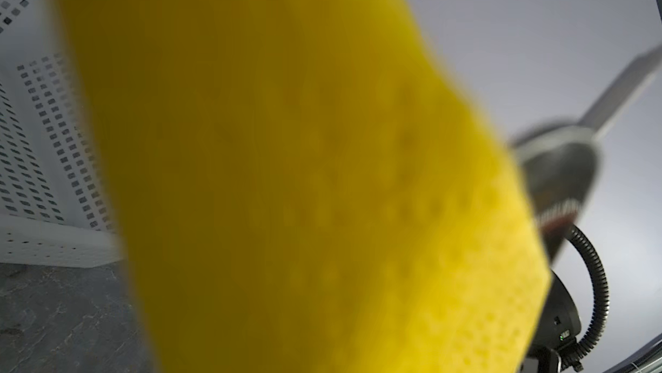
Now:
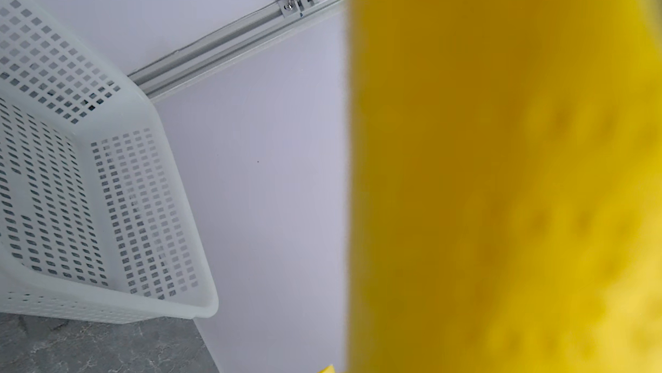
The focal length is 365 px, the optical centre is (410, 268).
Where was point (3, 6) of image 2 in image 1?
out of view
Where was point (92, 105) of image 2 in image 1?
[7, 18]
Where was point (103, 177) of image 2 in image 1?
[39, 106]
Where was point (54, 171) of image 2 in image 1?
out of view
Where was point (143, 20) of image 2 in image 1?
out of view
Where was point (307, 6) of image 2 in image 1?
out of view
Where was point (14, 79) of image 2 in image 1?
out of view
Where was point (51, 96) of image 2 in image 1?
out of view
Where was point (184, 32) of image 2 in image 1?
out of view
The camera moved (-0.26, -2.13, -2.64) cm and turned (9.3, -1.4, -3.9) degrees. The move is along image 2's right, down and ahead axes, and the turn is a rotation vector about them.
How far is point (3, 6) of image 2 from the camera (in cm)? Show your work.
In image 1: out of view, so can't triangulate
Estimated depth ≈ 37.6 cm
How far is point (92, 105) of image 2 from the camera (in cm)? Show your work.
In image 1: (7, 18)
Lens distortion: small, but non-square pixels can throw off triangulation
Estimated depth ≈ 49.6 cm
